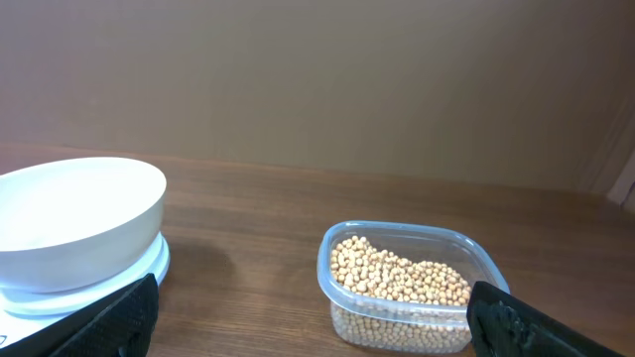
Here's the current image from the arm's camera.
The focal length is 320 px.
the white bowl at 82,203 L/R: left
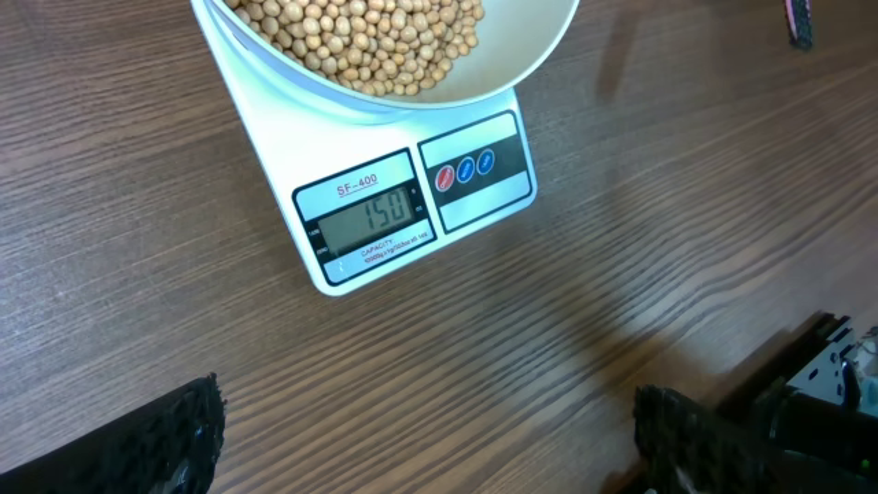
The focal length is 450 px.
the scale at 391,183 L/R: left
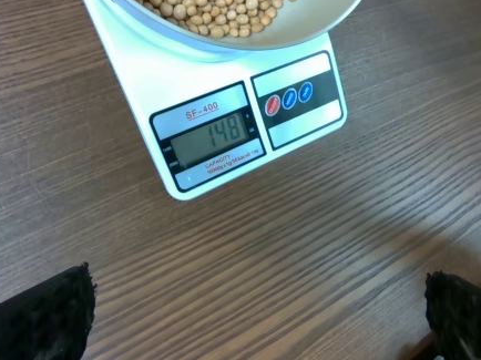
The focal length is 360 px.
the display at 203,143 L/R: left
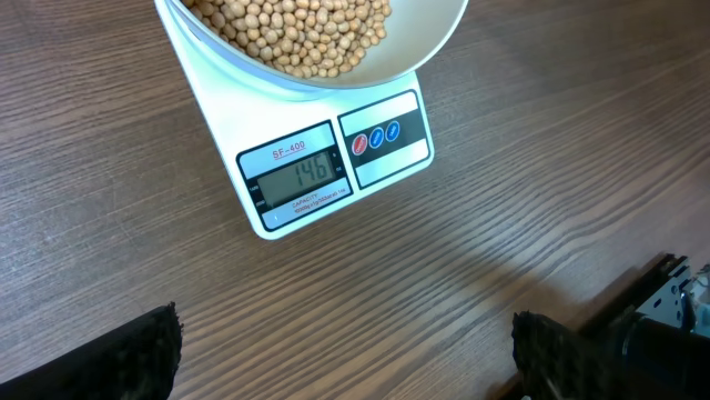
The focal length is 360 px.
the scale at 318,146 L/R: left
